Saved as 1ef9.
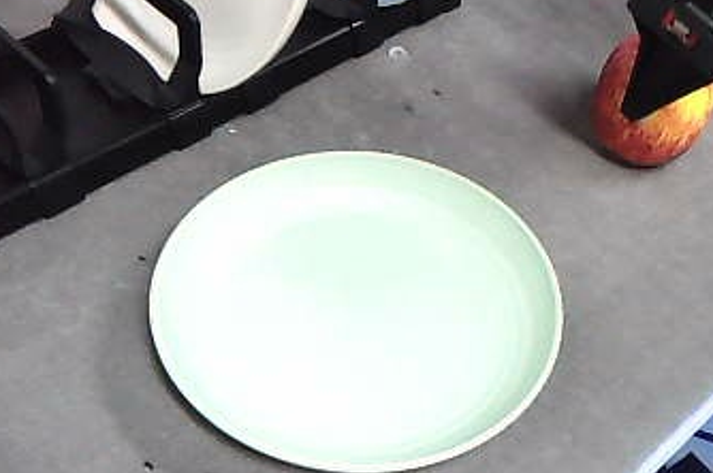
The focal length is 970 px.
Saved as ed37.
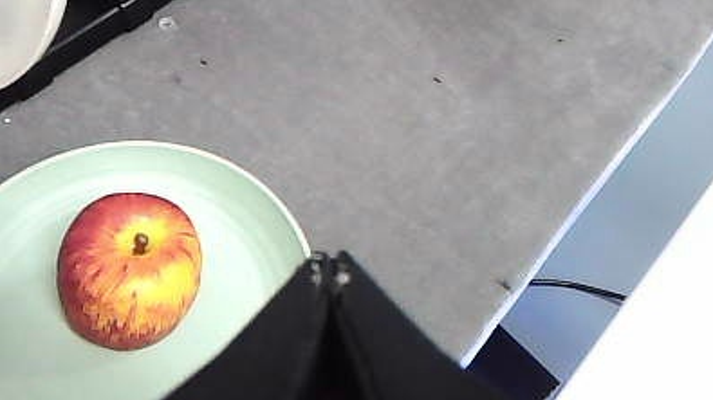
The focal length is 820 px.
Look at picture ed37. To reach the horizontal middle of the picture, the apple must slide right.
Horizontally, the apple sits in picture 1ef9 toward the right.
